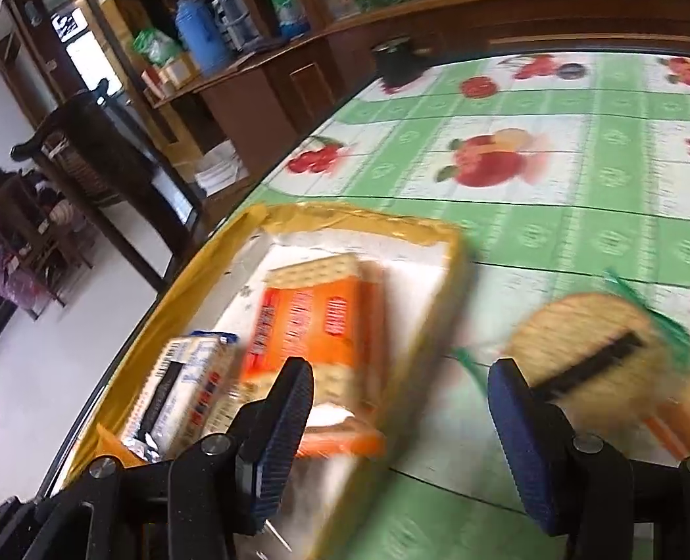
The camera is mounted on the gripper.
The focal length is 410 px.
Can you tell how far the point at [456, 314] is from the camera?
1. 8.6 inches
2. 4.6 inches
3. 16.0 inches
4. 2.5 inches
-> 1
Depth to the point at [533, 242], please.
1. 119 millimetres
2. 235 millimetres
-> 2
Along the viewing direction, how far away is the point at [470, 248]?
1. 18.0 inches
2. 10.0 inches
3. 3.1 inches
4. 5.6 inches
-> 2
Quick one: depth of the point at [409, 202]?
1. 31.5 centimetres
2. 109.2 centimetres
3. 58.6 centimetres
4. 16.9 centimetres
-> 1
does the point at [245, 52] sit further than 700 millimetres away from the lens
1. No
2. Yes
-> 2
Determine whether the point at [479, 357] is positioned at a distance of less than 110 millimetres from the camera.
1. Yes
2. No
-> 2
